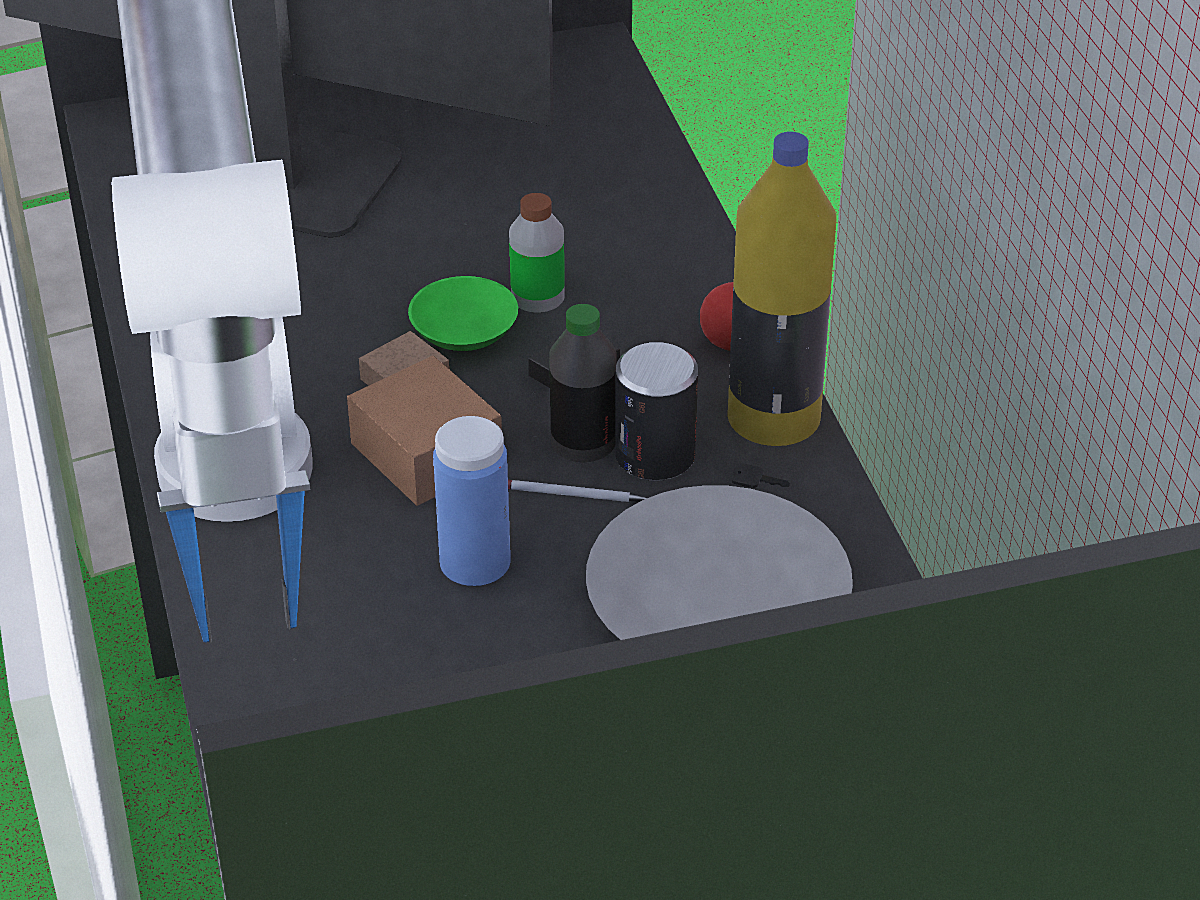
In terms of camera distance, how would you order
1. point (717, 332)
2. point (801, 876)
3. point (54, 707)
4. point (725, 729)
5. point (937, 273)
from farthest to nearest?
1. point (937, 273)
2. point (717, 332)
3. point (801, 876)
4. point (725, 729)
5. point (54, 707)

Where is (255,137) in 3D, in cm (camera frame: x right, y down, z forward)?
(-35.7, -32.4, 252.0)

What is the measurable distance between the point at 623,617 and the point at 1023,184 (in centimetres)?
73.6

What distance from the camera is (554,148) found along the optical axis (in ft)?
8.61

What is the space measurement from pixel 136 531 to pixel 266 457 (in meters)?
1.41

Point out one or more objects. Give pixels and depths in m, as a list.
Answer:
- bowl [463, 312]: 2.404 m
- monitor [365, 53]: 2.435 m

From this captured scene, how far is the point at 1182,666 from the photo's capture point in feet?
4.84

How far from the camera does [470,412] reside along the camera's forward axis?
2207 millimetres

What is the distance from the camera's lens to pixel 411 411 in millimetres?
2208

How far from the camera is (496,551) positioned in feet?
6.89

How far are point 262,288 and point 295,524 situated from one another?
22.7 centimetres

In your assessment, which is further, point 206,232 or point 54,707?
point 206,232

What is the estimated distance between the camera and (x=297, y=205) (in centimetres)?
252.8

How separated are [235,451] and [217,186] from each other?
0.669 ft

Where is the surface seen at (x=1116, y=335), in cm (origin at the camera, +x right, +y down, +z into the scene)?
(50.1, -11.1, 235.8)

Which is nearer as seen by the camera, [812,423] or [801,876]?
[801,876]

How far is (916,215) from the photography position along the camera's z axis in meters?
2.84

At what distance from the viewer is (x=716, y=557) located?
214.5 centimetres
